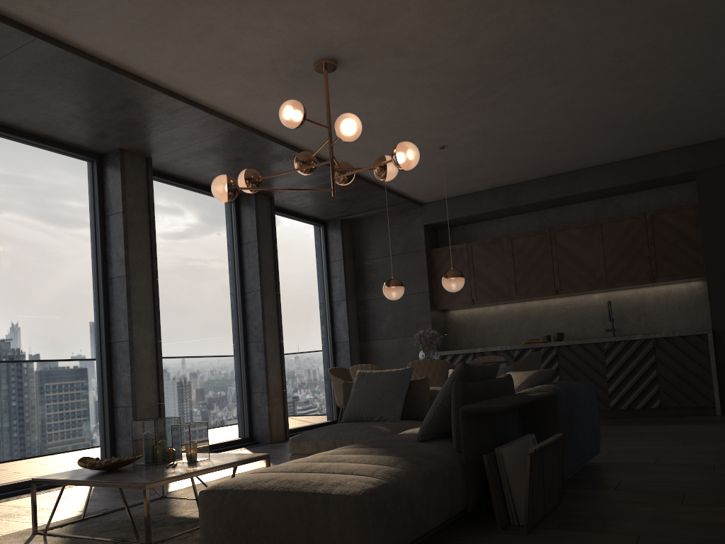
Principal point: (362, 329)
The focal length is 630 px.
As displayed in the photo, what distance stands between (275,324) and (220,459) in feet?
13.3

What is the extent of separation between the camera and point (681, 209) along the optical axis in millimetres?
7278

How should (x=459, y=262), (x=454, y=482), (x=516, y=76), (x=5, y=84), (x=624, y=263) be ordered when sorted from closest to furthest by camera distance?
(x=454, y=482) → (x=5, y=84) → (x=516, y=76) → (x=624, y=263) → (x=459, y=262)

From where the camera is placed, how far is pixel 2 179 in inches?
203

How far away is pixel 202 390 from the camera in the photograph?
22.5 ft

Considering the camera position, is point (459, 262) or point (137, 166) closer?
point (137, 166)

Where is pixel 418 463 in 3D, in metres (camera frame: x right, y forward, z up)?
(0.24, 2.75, -0.59)

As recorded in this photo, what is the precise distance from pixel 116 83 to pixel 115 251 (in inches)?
67.3

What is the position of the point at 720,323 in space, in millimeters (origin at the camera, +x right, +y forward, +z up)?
(3963, 6923, 66)

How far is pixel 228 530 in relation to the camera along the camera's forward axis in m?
2.52

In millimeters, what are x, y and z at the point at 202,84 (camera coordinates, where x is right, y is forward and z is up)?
(-1230, 4816, 1884)

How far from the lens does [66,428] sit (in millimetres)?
5426

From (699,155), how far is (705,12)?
10.3 ft

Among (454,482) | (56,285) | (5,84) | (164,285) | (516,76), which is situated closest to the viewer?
(454,482)

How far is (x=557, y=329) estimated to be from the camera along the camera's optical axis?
8.32 meters

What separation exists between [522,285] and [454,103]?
10.9 ft

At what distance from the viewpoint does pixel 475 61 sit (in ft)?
15.6

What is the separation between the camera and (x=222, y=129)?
5.57 m

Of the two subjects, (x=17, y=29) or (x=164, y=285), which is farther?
(x=164, y=285)

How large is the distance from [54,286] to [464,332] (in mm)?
5456

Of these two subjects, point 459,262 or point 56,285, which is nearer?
point 56,285

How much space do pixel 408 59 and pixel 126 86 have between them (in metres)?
2.11

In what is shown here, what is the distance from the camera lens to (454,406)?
309cm
